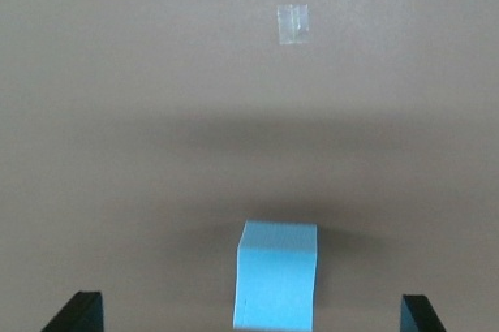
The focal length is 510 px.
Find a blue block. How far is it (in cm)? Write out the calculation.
Pixel: (276, 251)
Edges: (272, 331), (278, 223)
Apparent size = √((278 − 272)² + (331 − 223)²) = 108 px
Physical size ≈ 8.2 cm
Distance from the camera = focal length × physical size / apparent size = 510 × 8.2 / 108 = 38.7 cm
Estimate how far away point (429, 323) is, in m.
0.129
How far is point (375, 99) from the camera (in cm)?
39.8
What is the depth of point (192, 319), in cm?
43.1
